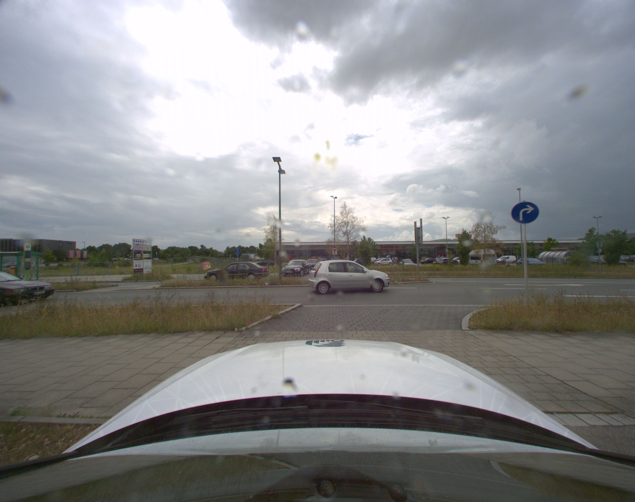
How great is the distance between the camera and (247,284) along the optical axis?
13153mm

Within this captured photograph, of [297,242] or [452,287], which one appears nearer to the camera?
[452,287]

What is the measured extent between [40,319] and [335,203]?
101 ft

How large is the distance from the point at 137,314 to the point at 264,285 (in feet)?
22.5

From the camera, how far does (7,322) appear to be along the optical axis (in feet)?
18.3

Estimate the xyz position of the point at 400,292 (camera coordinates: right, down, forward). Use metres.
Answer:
(3.49, 1.87, 10.49)

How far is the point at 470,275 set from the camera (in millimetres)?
18657

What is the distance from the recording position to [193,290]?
12.4m

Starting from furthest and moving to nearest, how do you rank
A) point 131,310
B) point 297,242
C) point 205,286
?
point 297,242, point 205,286, point 131,310

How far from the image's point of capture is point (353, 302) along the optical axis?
336 inches

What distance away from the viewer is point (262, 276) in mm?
13917

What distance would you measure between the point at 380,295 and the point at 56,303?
10922mm

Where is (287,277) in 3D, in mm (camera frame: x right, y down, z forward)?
(-1975, 1585, 13510)

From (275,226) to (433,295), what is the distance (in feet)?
72.3

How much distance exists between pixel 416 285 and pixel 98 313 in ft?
41.8

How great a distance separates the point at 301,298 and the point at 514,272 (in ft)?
62.9

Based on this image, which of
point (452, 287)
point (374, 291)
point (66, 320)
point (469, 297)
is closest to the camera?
point (66, 320)

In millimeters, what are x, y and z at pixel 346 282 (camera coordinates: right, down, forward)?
(1088, 1429, 10493)

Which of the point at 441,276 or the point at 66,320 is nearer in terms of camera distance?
the point at 66,320

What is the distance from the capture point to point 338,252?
2866cm

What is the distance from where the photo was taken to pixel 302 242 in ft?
224

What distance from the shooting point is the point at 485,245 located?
25.5 metres
